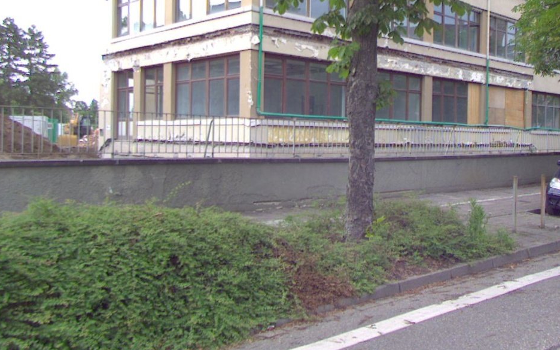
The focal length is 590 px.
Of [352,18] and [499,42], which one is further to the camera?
[499,42]

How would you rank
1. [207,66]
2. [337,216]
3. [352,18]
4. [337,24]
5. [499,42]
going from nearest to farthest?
[352,18], [337,24], [337,216], [207,66], [499,42]

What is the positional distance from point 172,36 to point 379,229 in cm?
2155

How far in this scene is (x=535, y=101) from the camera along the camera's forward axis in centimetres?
4409

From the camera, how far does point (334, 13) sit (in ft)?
24.8

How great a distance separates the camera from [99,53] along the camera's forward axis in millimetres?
32220

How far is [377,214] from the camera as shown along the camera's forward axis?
7.62 meters

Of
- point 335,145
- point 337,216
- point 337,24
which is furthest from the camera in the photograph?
point 335,145

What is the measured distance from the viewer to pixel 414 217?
25.1 feet

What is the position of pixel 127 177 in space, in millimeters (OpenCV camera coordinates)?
(-2436, 32, 9572)

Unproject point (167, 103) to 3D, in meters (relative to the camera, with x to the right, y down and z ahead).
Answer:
(-5.18, -3.19, 27.26)

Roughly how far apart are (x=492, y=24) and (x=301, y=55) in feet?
54.3

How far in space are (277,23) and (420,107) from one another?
35.3ft

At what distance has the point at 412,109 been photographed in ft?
103

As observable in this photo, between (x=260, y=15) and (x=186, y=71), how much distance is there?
20.8 feet

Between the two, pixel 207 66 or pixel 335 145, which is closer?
pixel 335 145

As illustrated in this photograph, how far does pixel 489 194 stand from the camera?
607 inches

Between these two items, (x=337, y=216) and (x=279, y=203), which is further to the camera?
(x=279, y=203)

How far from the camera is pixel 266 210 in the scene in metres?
11.4

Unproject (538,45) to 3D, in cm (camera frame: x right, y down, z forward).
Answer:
(810, -391, 1830)

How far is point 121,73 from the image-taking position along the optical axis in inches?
1292

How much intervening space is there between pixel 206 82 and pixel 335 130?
19.5 feet

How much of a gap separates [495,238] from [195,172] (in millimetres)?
5026
